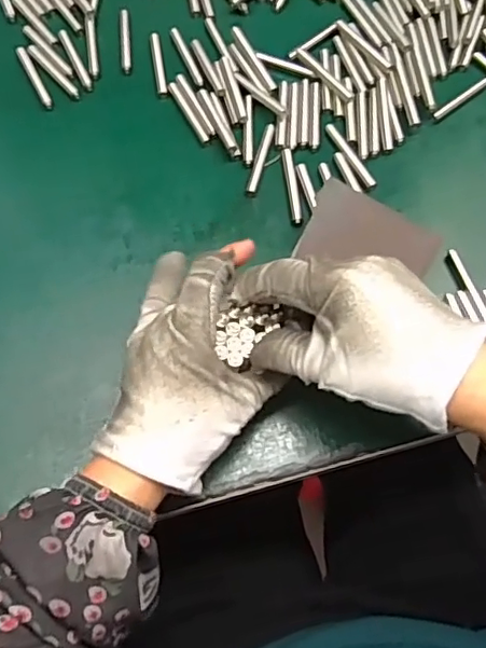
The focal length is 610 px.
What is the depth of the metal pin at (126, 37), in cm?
45.7
